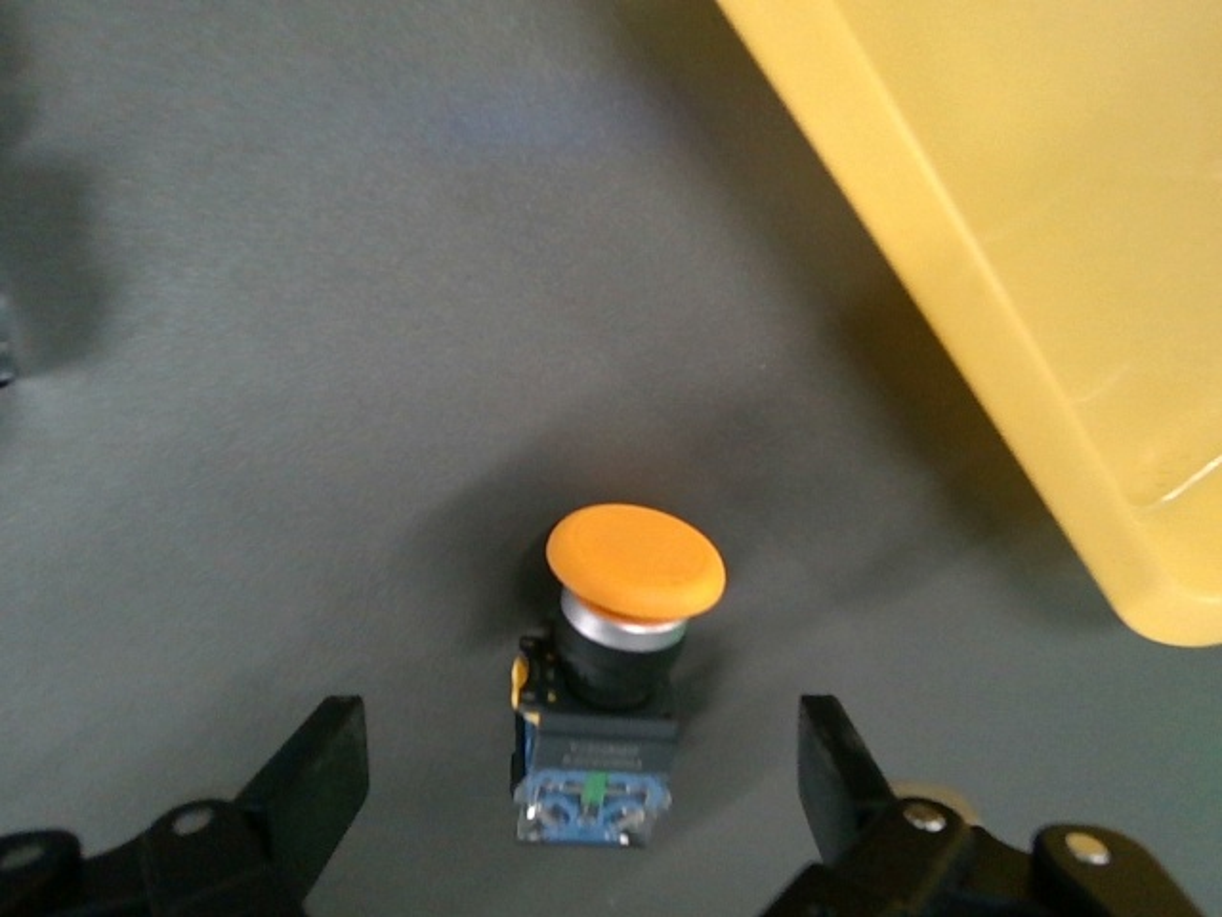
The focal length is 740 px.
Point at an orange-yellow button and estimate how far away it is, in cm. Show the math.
Position in the image: (634, 562)
Endpoints: (549, 545), (725, 580)
Apparent size = sqrt((725 - 549)^2 + (580 - 545)^2) = 179 px
True size ≈ 4.0 cm
Depth = focal length * true size / apparent size = 740 * 4.0 / 179 = 16.5 cm
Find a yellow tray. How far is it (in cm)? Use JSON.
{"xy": [1024, 148], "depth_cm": 15.7}
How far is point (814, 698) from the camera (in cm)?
14.4
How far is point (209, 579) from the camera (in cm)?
16.7
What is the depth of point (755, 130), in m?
0.149
